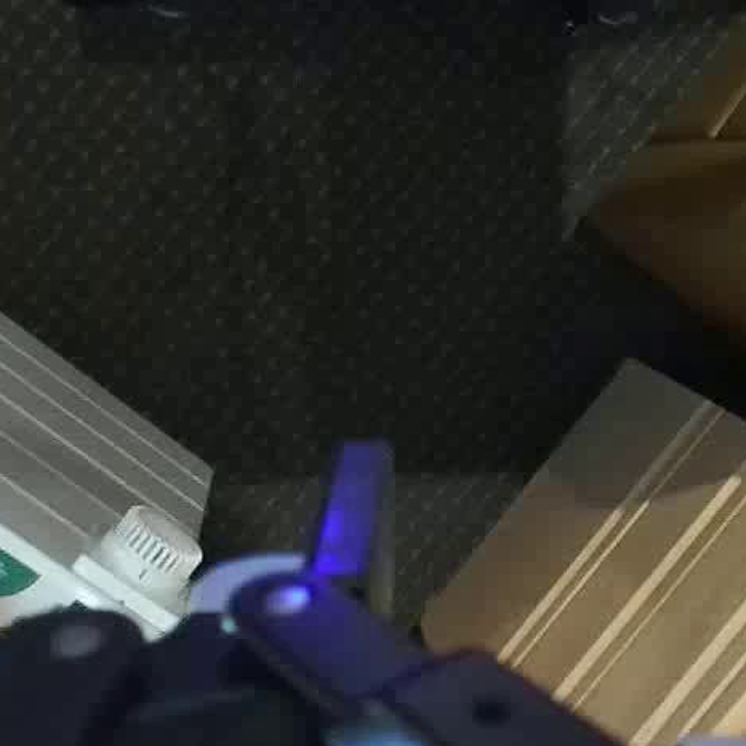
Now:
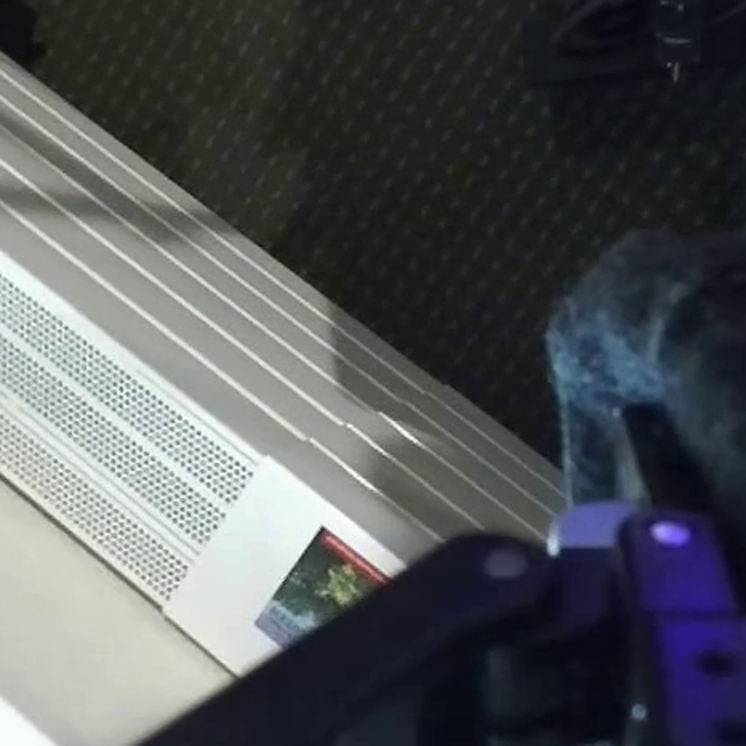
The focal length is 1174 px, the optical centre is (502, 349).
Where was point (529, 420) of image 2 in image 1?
[48, 320]
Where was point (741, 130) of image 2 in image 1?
[265, 54]
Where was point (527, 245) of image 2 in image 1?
[51, 147]
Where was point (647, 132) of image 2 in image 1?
[175, 46]
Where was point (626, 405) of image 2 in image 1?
moved
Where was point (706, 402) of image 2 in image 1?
moved
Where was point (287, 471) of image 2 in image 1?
out of view
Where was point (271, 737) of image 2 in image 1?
on the gripper
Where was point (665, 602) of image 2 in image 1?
on the gripper
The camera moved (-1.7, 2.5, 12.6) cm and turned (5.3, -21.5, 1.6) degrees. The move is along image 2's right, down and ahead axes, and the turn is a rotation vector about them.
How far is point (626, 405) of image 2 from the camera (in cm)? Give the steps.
Match in image 1: it moved, so can't triangulate
Depth by eye ≈ 16.7 cm
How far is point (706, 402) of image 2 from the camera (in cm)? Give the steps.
Match in image 1: it moved, so can't triangulate
Depth by eye ≈ 15.0 cm
